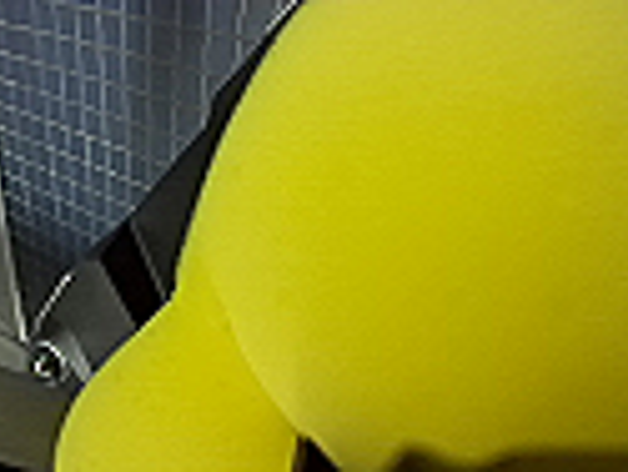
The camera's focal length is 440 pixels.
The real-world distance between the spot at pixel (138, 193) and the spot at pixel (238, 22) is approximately 35 cm.
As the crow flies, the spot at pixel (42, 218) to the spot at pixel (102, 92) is 39 cm.
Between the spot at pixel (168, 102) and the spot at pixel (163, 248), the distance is 33 cm.
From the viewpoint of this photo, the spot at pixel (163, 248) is 39 cm away.
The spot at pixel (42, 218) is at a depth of 92 cm.
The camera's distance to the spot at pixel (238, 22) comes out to 53 cm.
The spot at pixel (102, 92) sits 70 cm from the camera.
